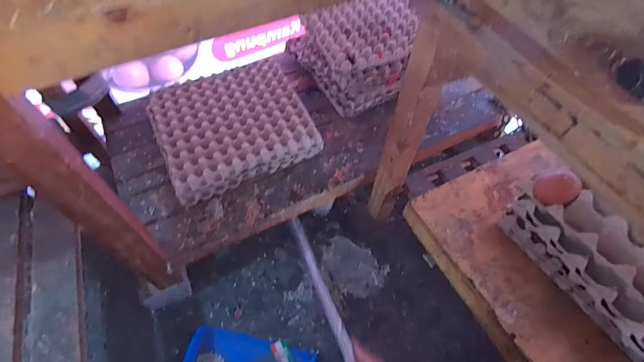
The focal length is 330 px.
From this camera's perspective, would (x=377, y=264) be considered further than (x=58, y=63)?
Yes

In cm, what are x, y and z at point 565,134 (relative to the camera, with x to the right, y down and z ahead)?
(21.1, -4.0, 29.9)

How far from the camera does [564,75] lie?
0.974 feet

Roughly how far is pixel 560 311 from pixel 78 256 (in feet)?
2.893

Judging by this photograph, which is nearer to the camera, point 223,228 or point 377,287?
point 223,228

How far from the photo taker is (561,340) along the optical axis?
553mm

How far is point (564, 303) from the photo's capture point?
574mm

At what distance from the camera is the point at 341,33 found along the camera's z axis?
0.772m

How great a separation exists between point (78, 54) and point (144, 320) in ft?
2.106

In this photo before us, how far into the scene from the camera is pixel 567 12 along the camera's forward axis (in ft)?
0.914

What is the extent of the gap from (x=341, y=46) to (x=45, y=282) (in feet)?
2.475

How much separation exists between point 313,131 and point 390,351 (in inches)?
19.59

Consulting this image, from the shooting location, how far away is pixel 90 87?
0.723 m

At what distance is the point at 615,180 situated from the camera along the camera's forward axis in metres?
0.276

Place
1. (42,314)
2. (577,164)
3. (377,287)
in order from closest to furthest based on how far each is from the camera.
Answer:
(577,164)
(42,314)
(377,287)

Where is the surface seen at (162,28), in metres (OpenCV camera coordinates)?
(-0.149, -0.141, 0.307)

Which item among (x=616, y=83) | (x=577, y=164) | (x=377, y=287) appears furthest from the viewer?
(x=377, y=287)

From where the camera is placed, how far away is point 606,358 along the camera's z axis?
1.737 ft

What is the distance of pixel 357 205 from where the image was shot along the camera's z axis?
912 mm

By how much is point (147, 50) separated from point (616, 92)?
0.403 m

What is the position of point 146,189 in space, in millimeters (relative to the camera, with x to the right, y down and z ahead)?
(-376, 19, 702)

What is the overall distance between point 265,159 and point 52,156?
379mm

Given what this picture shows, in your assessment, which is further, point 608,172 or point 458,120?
point 458,120
